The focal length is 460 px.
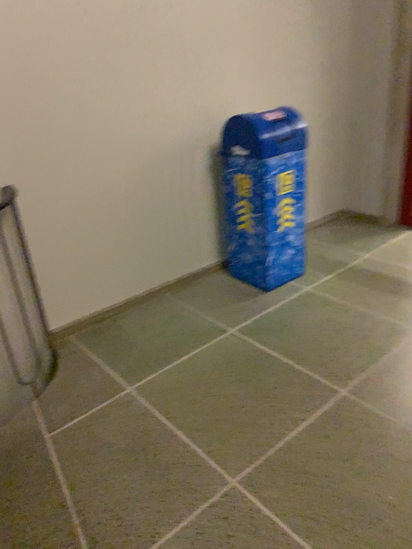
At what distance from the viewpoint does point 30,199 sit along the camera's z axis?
7.77ft

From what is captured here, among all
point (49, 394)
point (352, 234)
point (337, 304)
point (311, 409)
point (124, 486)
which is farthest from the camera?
point (352, 234)

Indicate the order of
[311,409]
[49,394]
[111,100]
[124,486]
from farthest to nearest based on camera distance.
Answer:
[111,100] > [49,394] > [311,409] > [124,486]

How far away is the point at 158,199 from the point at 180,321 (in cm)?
78

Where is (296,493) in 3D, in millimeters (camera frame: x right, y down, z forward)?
(316, 780, 1581)

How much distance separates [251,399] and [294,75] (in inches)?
92.3

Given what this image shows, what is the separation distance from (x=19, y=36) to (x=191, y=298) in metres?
1.69

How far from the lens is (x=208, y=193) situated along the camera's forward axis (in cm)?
295

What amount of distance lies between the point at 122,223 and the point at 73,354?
799 mm

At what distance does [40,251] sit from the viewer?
2482mm

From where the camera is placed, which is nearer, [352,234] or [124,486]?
[124,486]

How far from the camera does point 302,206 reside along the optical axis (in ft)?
10.1

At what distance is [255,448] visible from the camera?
1.78 metres

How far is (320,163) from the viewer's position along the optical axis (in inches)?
145

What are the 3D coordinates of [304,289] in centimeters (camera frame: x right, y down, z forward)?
(63, 13, 290)

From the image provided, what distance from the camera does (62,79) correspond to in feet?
7.39

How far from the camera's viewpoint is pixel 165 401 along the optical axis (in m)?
2.08

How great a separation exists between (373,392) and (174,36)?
84.6 inches

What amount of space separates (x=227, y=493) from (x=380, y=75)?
3121 mm

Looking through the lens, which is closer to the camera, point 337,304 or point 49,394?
point 49,394

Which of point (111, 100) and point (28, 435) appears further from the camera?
point (111, 100)

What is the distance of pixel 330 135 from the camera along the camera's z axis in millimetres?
3652

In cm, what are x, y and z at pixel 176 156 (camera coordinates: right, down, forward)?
(-18, -69, 282)
